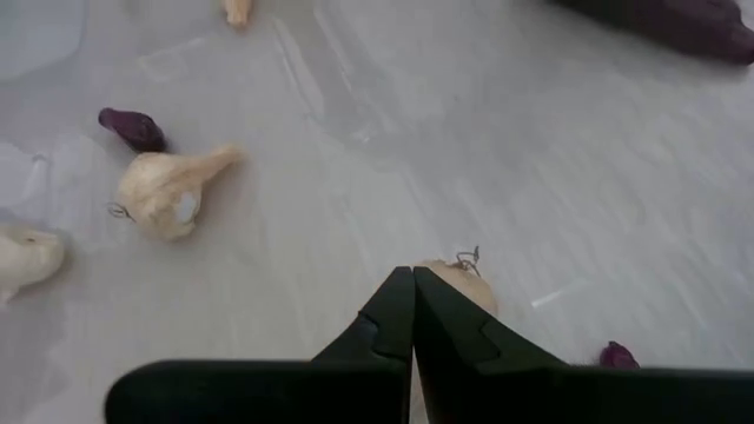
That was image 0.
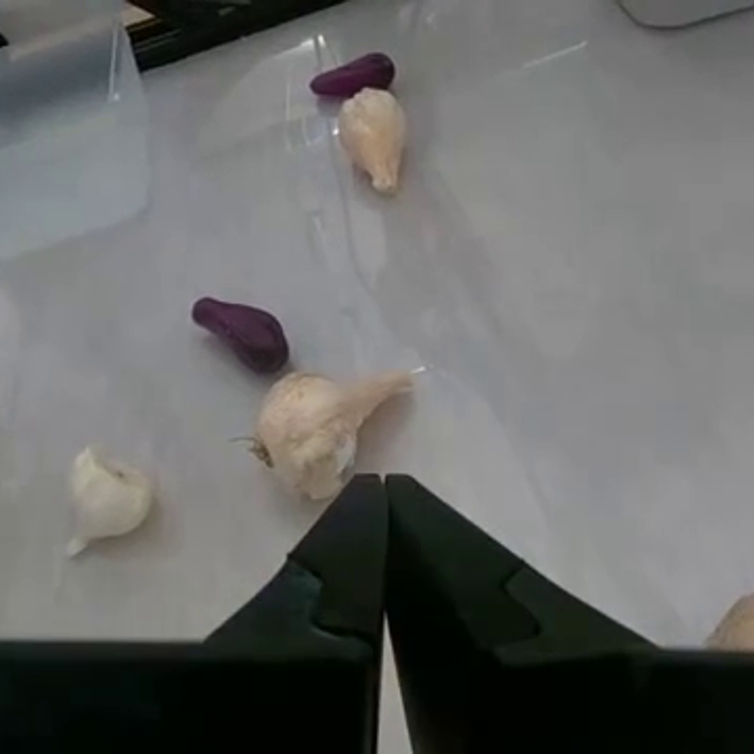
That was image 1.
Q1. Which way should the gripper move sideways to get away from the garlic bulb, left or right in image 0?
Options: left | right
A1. right

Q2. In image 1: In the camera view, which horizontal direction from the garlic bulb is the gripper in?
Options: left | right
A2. right

